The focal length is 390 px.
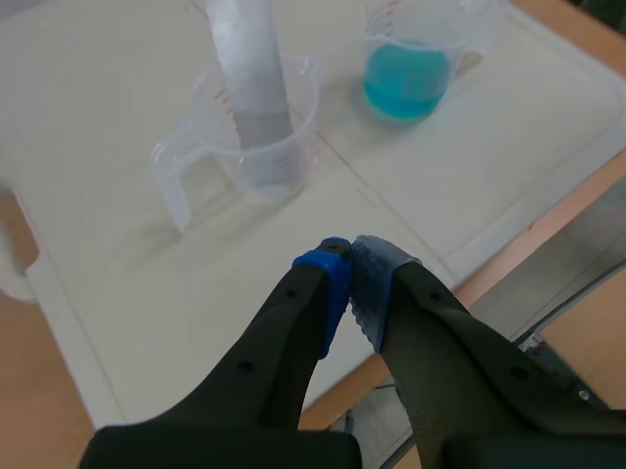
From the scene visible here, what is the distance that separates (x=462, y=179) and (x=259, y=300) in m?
0.200

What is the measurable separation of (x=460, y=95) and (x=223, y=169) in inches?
9.33

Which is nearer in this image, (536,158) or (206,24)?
(536,158)

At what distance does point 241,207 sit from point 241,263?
50 millimetres

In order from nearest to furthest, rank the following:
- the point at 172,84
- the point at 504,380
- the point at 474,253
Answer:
the point at 504,380 → the point at 474,253 → the point at 172,84

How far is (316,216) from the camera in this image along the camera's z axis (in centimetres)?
32.0

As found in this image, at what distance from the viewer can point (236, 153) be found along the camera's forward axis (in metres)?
0.270

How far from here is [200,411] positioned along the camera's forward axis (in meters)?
0.060

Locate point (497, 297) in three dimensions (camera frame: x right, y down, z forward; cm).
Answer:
(46.0, 14.1, 97.0)

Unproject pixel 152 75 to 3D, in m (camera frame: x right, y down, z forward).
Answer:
(-0.167, -0.171, 0.390)

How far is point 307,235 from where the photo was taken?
31.3cm

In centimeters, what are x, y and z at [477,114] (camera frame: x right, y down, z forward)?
(15.3, -12.0, 36.1)

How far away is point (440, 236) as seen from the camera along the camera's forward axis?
0.310 meters

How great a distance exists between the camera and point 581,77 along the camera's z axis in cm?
37.9

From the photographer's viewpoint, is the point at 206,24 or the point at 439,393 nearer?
the point at 439,393

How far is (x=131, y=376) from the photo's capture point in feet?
0.883

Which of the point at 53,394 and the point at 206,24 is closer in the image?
the point at 53,394

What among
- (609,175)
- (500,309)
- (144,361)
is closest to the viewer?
(144,361)

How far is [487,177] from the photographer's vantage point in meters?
0.332

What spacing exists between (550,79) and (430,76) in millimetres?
150

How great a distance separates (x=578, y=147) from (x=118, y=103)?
0.436m

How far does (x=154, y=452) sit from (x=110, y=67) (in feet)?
1.482

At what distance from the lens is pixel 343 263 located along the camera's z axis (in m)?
0.119
